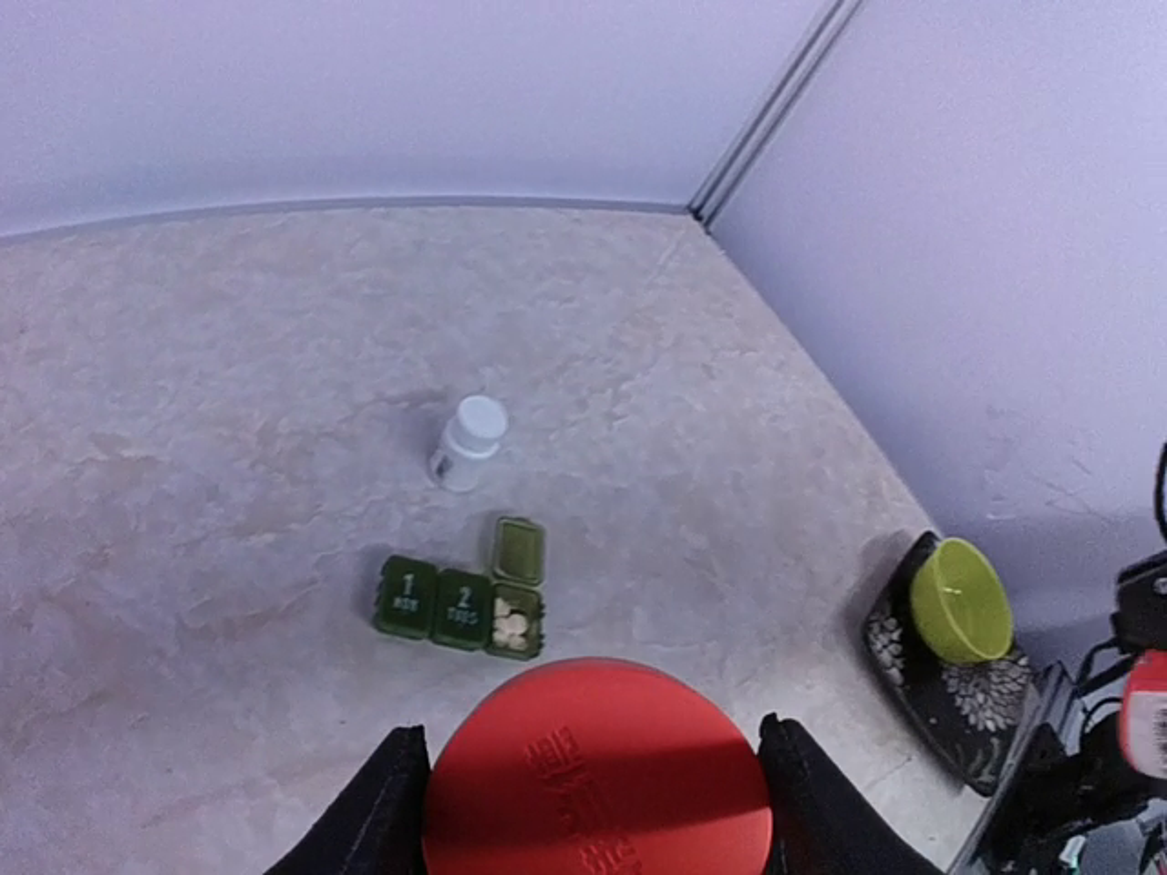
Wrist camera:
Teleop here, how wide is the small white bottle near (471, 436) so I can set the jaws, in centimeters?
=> It measures about 3.0 cm.
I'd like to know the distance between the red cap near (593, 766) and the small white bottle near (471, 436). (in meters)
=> 0.278 m or so.
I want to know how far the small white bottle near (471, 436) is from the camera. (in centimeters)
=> Its depth is about 35.0 cm.
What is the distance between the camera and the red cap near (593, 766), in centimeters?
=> The depth is 8.3 cm.
